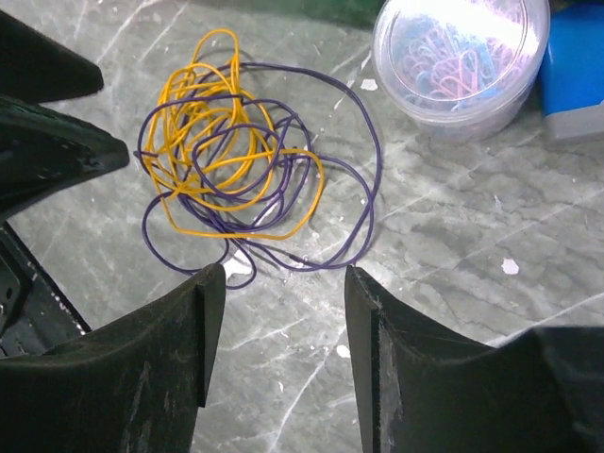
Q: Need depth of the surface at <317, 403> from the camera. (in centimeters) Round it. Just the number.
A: 23
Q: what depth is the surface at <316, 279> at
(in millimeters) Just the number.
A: 228
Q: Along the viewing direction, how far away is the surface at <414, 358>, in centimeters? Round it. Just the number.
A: 6
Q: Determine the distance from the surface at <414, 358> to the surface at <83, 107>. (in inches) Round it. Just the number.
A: 13
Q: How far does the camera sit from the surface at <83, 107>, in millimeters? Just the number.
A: 304
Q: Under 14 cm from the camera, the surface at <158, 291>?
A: no
